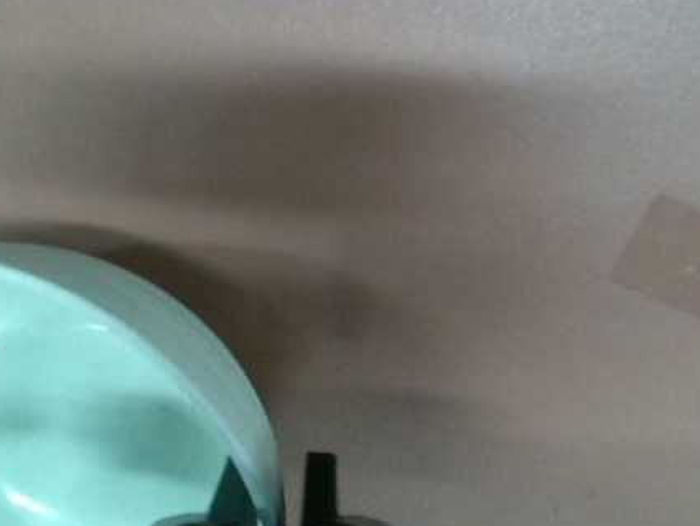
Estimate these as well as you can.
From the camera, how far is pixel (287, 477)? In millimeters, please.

About 189 mm from the camera.

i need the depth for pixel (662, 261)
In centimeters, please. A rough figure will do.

16 cm or so.

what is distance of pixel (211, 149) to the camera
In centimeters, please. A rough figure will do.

Pixel (211, 149) sits about 16 cm away.

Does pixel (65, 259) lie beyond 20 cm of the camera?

no

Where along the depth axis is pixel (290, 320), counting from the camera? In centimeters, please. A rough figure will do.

Close to 17 cm.

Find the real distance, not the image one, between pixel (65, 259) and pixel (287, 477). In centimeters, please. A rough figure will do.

I get 9 cm.

